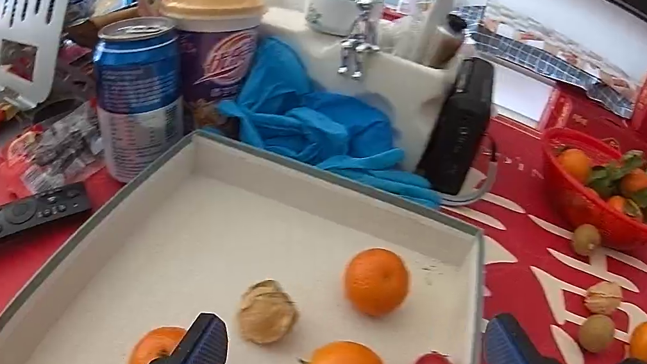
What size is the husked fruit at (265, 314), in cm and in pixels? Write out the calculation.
Actual span ≈ 2.9 cm
Endpoints: (253, 285), (277, 341)
Apparent span = √((277 - 253)² + (341 - 285)²) = 61 px
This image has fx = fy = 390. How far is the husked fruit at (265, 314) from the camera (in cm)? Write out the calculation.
Depth = focal length · actual span / apparent span = 390 · 2.9 / 61 = 18.5 cm
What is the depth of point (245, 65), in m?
0.272
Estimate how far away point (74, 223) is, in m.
0.213
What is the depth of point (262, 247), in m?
0.234
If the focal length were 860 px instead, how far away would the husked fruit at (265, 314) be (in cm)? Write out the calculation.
Depth = focal length · actual span / apparent span = 860 · 2.9 / 61 = 40.9 cm
